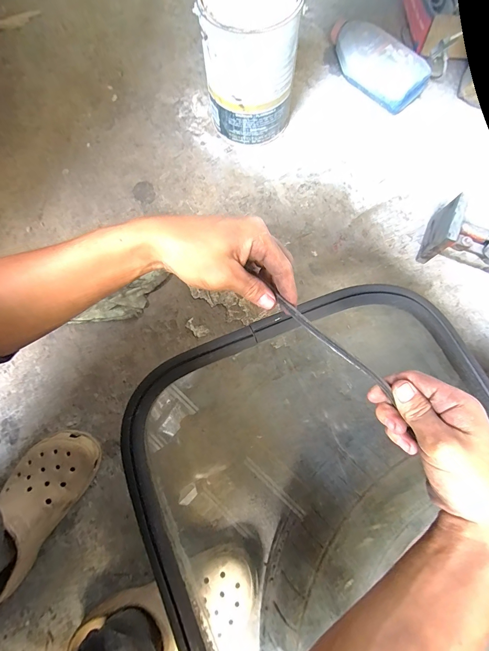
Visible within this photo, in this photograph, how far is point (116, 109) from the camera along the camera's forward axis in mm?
665

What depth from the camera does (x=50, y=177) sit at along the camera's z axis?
648mm

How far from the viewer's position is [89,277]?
0.230 m

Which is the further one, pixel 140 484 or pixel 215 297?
pixel 215 297

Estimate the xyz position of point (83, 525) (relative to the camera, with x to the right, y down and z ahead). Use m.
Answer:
(-0.247, 0.307, 0.468)

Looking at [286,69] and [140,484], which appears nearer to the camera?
[140,484]

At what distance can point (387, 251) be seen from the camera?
57.9cm

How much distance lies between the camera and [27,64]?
72.2 cm

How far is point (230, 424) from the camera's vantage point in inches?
19.65

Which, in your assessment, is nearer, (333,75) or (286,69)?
(286,69)

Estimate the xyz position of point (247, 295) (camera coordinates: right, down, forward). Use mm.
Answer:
(2, -24, 244)

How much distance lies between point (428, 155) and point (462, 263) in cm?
26.0

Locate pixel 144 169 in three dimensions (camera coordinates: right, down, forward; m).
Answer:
(-0.212, -0.331, 0.645)

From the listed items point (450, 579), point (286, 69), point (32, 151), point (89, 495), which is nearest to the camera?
point (450, 579)

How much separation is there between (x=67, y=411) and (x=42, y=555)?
0.686ft

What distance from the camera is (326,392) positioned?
0.516 m

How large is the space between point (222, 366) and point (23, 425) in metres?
0.342

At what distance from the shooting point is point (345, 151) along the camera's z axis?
25.24 inches

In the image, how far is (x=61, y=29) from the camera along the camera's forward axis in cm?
75.0

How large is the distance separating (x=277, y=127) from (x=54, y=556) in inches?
33.13

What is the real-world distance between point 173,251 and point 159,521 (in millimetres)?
268

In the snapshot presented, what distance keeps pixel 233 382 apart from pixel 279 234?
0.294 meters

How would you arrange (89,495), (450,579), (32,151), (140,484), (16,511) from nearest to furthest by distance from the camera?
(450,579) → (140,484) → (16,511) → (89,495) → (32,151)
